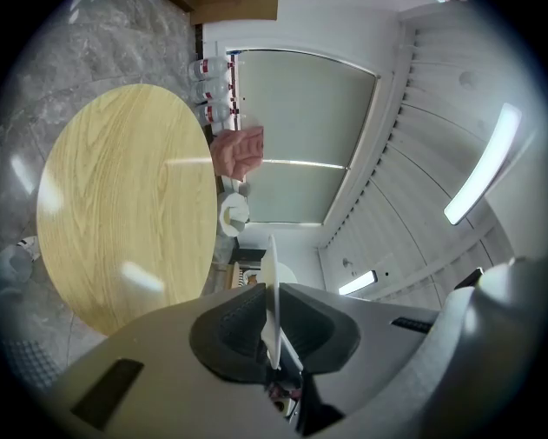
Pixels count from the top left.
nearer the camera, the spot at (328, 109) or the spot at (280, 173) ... The spot at (328, 109).
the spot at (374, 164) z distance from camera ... 193 centimeters.
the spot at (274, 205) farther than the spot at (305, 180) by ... 46 centimeters.
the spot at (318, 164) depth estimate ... 228 centimeters.
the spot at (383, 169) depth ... 178 centimeters.
